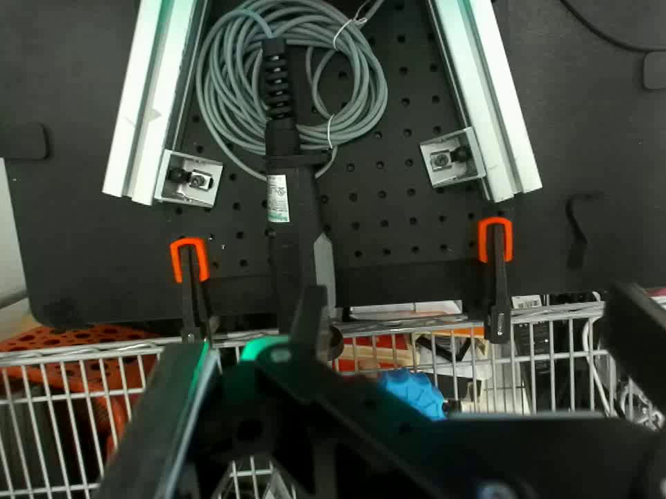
> I'd like the distance from the camera to the spot at pixel (x=150, y=224).
[A] 0.47m [B] 0.91m [C] 1.74m
A
> I'd like the distance from the camera to the black pegboard table near (x=377, y=208).
[A] 0.83m [B] 0.45m
B
> I'd like the distance from the camera to the spot at pixel (x=256, y=109).
[A] 0.64m [B] 0.44m [C] 0.93m
B
> I'd like the distance from the camera to the spot at pixel (x=491, y=211).
[A] 0.44m [B] 0.27m
A
